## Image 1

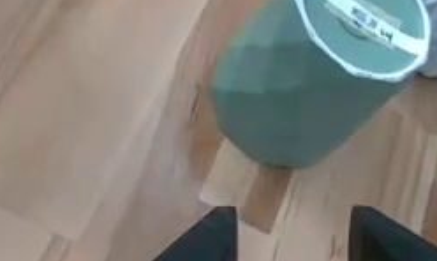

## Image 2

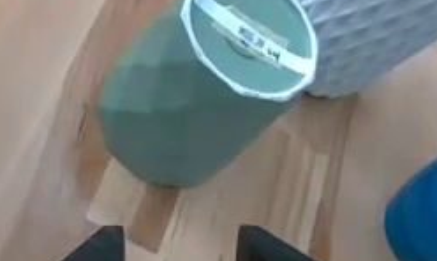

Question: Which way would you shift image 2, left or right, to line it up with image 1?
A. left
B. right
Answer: B

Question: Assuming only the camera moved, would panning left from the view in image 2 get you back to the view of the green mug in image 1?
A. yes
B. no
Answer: A

